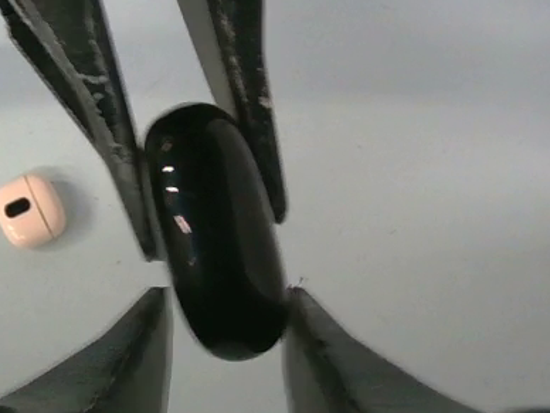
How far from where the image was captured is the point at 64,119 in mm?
482

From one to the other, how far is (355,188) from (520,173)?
0.140 metres

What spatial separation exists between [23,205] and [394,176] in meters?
0.286

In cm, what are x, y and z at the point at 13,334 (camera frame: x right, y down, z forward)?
(-18.2, 8.9, 40.8)

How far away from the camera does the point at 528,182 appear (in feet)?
1.676

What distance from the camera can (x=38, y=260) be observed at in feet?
1.417

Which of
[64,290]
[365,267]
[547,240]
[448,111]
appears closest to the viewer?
[64,290]

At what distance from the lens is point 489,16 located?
580 mm

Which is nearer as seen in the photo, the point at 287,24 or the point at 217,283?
the point at 217,283

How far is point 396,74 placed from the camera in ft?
1.772

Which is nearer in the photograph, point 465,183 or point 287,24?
point 465,183

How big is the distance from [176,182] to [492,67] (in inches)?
19.75

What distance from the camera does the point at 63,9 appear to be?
112 millimetres

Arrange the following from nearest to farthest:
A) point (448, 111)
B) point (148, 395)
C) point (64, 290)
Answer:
point (148, 395) < point (64, 290) < point (448, 111)

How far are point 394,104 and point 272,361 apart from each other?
0.793ft

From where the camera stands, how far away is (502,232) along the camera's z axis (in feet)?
1.606

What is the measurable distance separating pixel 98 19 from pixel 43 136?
0.389 metres

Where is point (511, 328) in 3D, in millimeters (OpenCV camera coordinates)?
(172, 90, 456)

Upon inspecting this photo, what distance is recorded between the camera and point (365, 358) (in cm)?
9.9

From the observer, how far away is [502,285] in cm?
47.0

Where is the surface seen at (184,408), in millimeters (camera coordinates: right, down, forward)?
(-61, 136, 402)

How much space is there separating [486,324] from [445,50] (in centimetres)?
24.6

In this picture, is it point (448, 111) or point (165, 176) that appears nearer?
point (165, 176)
